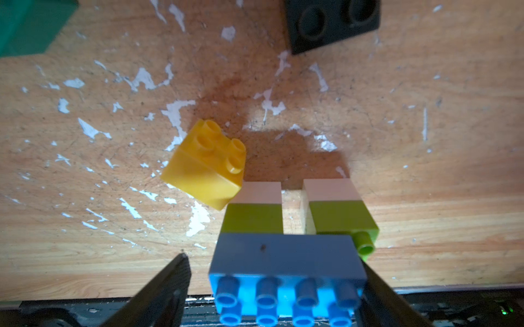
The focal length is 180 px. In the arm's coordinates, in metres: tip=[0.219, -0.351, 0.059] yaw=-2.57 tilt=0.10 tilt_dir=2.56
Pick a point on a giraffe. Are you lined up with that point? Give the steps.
Giraffe: pixel (292, 249)
Going straight down, the gripper lands at: (265, 262)
Offset right in the image ≈ 0.012 m
Offset up in the image ≈ 0.019 m
Image right, in the arm's axes = (cos(yaw), sin(yaw)) = (cos(-2.57), sin(-2.57)) = (-0.841, -0.541)
Image up, in the arm's axes = (-sin(yaw), cos(yaw)) = (0.541, -0.841)
Move = offset right × image right + offset up × image up = 0.012 × (-0.841, -0.541) + 0.019 × (0.541, -0.841) = (0.000, -0.022) m
Goal = tip + move = (0.219, -0.351) + (0.000, -0.022) = (0.219, -0.373) m
Length of the move = √(0.000² + (-0.022)²) = 0.022 m
Lined up (within 0.02 m)? 0.022 ≥ 0.02, so no
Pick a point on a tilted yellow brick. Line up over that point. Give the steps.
Tilted yellow brick: pixel (205, 167)
Going straight down, the gripper lands at: (265, 262)
Offset right in the image ≈ -0.026 m
Offset up in the image ≈ 0.049 m
Image right, in the arm's axes = (cos(yaw), sin(yaw)) = (cos(-2.57), sin(-2.57)) = (-0.841, -0.541)
Image up, in the arm's axes = (-sin(yaw), cos(yaw)) = (0.541, -0.841)
Move = offset right × image right + offset up × image up = -0.026 × (-0.841, -0.541) + 0.049 × (0.541, -0.841) = (0.048, -0.027) m
Goal = tip + move = (0.219, -0.351) + (0.048, -0.027) = (0.267, -0.378) m
Length of the move = √(0.048² + (-0.027)²) = 0.055 m
Lined up to begin with (within 0.02 m)? 0.055 ≥ 0.02, so no
